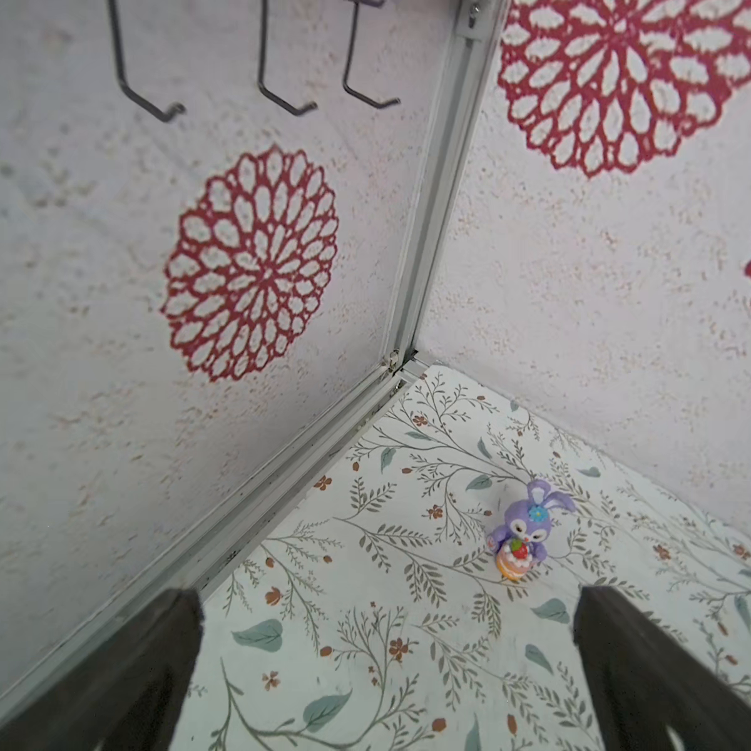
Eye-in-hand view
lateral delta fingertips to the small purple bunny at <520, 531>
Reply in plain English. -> Close to 9.5 cm to the right.
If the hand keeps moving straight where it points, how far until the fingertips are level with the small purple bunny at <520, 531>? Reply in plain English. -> 17.7 cm from the fingertips.
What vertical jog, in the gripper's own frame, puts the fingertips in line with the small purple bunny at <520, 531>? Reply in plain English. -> Shift 16.4 cm down.
